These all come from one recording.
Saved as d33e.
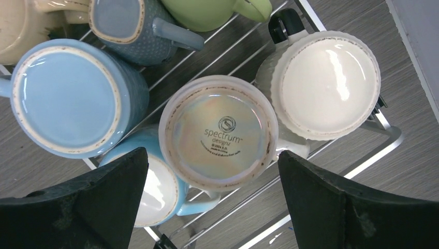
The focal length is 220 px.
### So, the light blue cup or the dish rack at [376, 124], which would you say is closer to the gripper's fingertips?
The light blue cup

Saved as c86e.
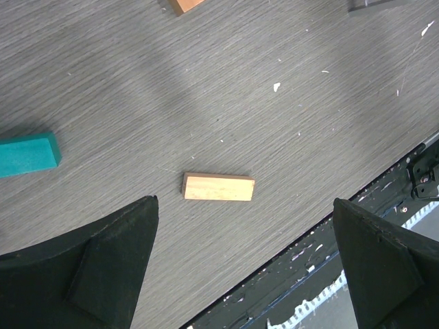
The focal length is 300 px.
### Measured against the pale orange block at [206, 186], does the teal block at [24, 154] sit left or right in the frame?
Left

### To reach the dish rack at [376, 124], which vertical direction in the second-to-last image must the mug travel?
Down

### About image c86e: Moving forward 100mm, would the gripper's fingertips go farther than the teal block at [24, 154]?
Yes

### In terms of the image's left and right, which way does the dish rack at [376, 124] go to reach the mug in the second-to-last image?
Left

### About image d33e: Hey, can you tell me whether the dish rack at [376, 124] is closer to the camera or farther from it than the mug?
Farther

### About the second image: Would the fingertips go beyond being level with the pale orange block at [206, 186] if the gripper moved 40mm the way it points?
No

